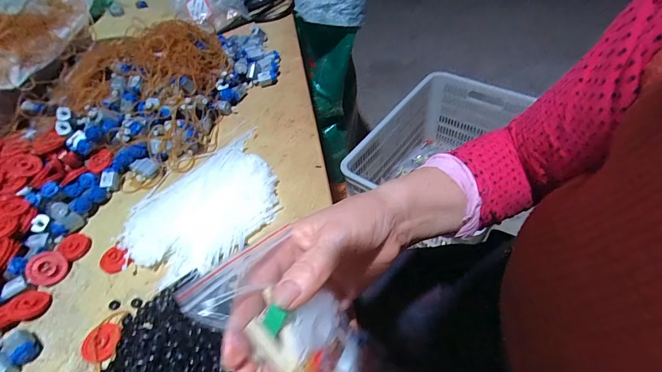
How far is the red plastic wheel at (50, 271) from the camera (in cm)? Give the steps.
Opposite edges: (25, 269), (69, 269)
Real size ≈ 4.5 cm
Apparent size = 69 − 25 = 44 px
Focal length ≈ 340 px
Depth = focal length × real size / apparent size = 340 × 4.5 / 44 = 34.8 cm
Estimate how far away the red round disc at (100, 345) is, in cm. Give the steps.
Opposite edges: (101, 323), (100, 363)
Real size ≈ 3.5 cm
Apparent size = √((101 − 100)² + (363 − 323)²) = 40 px
Depth = focal length × real size / apparent size = 340 × 3.5 / 40 = 29.8 cm
